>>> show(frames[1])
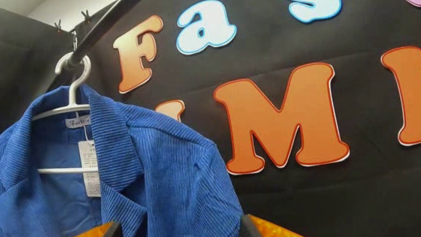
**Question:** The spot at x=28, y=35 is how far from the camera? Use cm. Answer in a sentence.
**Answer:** It's roughly 84.2 cm from the lens.

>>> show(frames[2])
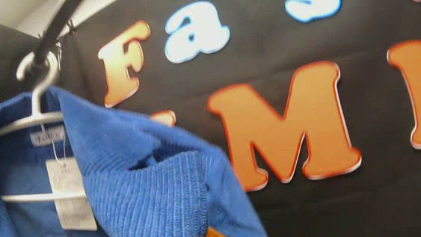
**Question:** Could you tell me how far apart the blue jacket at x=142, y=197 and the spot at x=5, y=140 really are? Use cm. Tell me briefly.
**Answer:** 22.6 cm or so.

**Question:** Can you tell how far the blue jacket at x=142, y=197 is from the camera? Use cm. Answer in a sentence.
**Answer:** It's about 11.7 cm away.

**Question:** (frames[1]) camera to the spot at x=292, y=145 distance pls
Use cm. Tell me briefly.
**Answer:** Roughly 64.9 cm from the viewpoint.

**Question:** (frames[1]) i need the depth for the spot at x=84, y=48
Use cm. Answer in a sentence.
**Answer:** It's 25.2 cm away.

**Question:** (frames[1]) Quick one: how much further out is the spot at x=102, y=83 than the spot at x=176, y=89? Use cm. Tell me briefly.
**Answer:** About 17.0 cm.

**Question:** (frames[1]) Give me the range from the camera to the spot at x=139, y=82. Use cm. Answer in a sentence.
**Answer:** It's about 90.2 cm away.

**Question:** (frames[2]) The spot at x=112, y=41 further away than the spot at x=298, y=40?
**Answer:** Yes.

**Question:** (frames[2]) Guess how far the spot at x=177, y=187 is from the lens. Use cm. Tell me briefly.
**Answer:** 12.3 cm from the camera.

